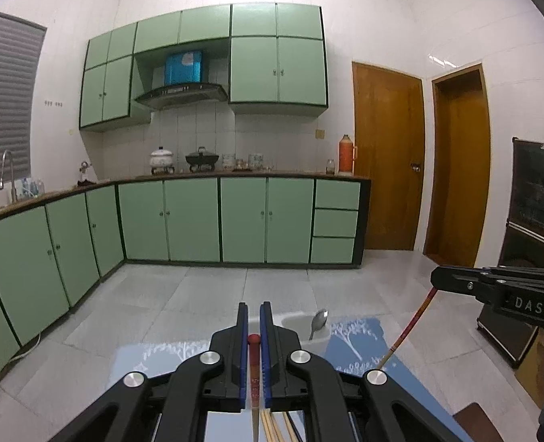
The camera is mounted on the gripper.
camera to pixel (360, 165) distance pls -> 2.41 metres
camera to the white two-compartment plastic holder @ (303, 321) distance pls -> 0.38 metres
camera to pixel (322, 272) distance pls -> 2.02 metres
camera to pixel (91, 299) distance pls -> 1.37 metres
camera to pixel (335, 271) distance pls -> 2.05 metres
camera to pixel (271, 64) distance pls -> 1.74 metres
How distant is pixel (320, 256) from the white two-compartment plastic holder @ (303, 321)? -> 1.70 metres
